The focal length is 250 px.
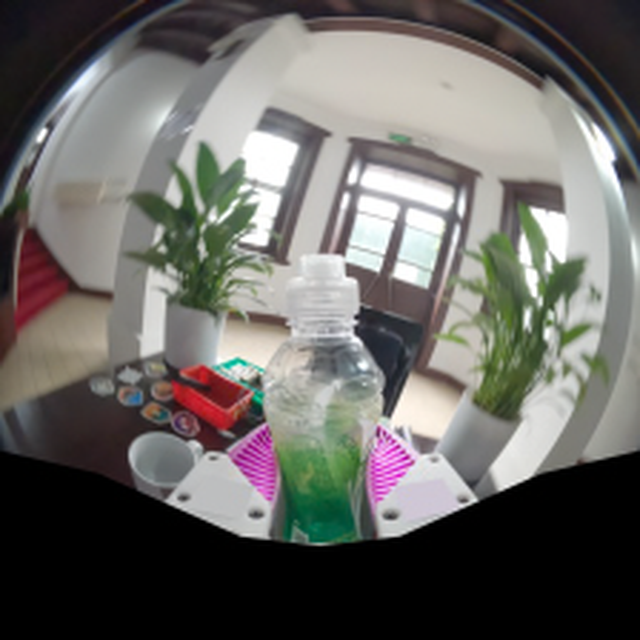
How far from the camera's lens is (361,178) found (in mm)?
3002

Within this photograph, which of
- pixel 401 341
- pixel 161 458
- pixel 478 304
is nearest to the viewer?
pixel 161 458

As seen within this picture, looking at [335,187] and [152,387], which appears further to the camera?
[335,187]

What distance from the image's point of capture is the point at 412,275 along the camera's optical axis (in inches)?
119.18

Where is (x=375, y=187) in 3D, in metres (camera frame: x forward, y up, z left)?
(2.967, 1.764, -0.726)

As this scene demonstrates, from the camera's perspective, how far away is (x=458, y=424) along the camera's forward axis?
404mm

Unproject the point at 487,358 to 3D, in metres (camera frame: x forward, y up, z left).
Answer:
(0.406, -0.078, -0.324)

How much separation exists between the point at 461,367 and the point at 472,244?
5.071ft

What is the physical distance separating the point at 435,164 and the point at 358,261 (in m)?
1.697

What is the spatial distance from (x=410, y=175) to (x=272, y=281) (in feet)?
7.840

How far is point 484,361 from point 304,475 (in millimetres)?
456

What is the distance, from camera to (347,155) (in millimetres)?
2781

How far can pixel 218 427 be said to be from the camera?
0.383m

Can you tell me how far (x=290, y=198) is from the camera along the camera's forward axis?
3150mm

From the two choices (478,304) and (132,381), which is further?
(478,304)

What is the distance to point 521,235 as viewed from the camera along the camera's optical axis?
7.128 ft

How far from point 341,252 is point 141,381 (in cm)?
311.1

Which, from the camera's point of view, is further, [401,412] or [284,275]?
[284,275]

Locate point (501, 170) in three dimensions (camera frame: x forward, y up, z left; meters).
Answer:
(2.089, 1.919, -2.322)

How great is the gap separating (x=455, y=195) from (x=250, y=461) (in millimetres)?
3525

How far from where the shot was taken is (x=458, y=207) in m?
2.620

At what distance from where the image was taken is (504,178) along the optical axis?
208.2 cm

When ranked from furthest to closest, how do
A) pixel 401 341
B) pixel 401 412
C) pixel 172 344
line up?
pixel 401 412 > pixel 401 341 > pixel 172 344
